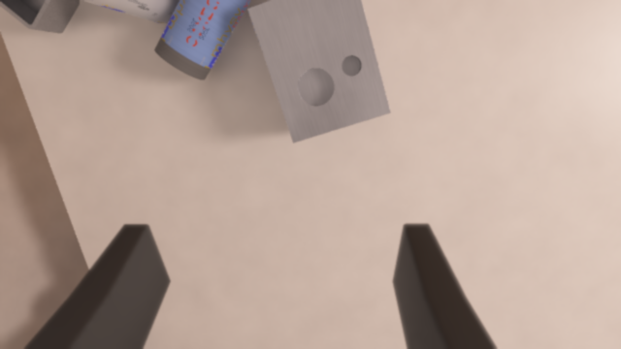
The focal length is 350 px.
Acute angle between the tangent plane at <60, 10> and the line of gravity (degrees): 0 deg
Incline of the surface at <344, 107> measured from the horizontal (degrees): 0 deg
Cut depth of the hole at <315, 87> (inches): 0.4 in
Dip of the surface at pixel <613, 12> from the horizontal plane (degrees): 0 deg
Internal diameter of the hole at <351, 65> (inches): 0.7 in
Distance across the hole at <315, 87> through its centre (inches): 1.4 in
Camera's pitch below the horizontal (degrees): 74 deg
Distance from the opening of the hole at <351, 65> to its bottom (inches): 0.6 in
